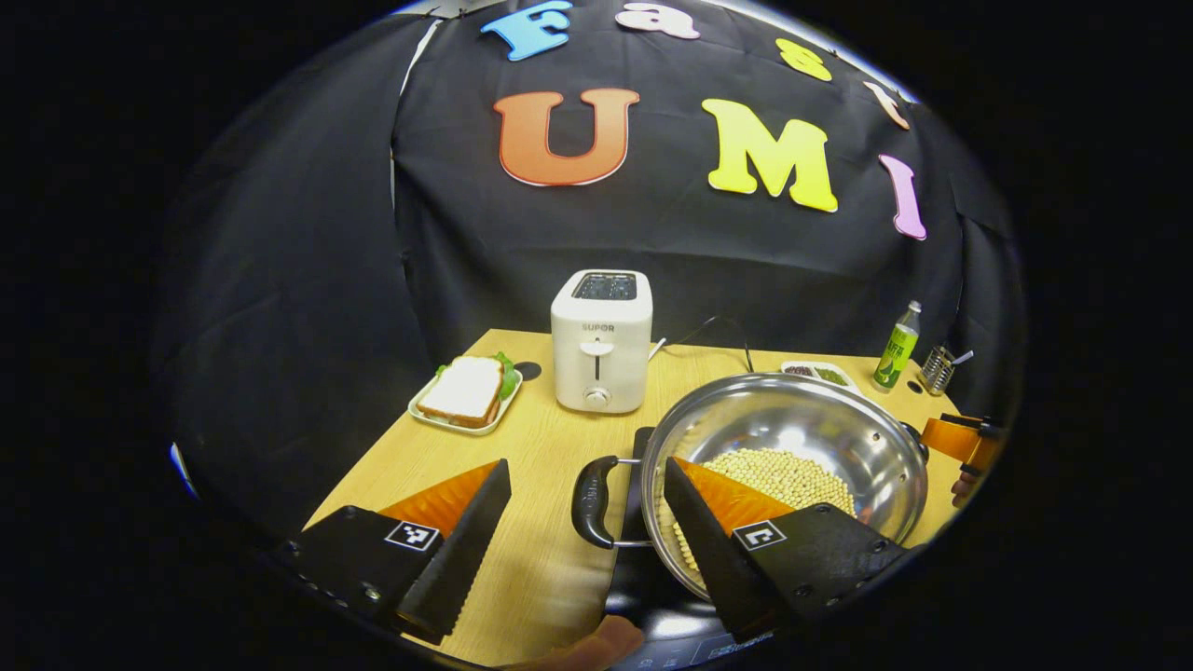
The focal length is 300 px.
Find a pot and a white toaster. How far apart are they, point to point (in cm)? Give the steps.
Pot: at (780, 411), depth ≈ 26.2 cm
White toaster: at (602, 306), depth ≈ 32.5 cm
Offset across the image ≈ 22.6 cm
Depth offset = 32.5 - 26.2 = 6.3 cm
Straight-line distance = sqrt(offset across the image^2 + depth offset^2) = sqrt(22.6^2 + 6.3^2) = 23.5 cm
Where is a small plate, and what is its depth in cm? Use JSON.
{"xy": [412, 408], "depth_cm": 33.2}
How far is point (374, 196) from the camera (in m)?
0.447
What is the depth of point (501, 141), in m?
0.473
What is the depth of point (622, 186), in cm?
52.4
